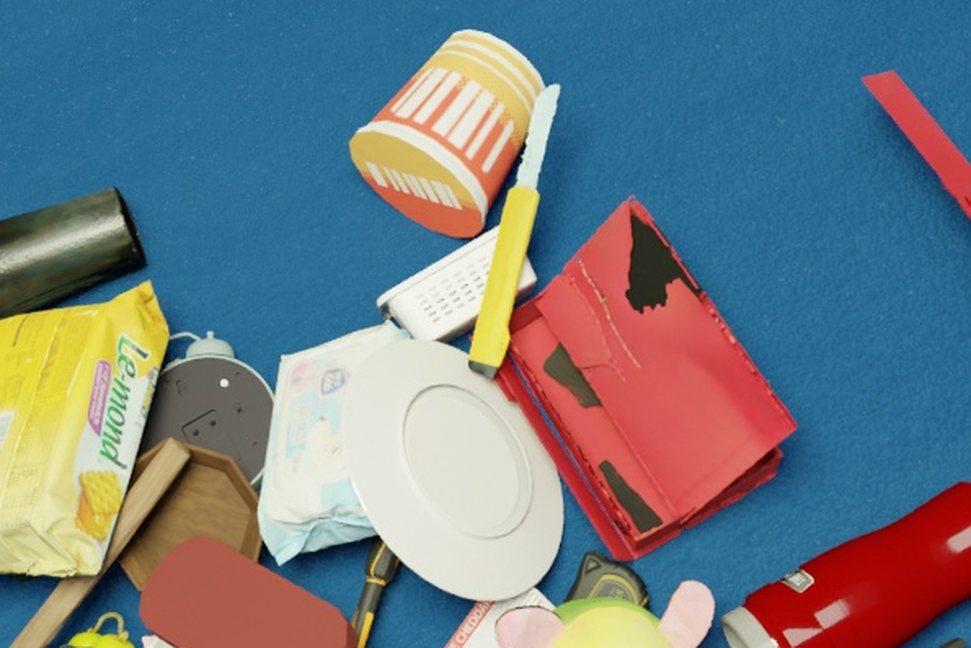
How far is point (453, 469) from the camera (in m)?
1.09
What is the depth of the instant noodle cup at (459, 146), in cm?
119.5
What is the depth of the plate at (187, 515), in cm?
115.7
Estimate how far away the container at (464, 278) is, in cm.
117.9
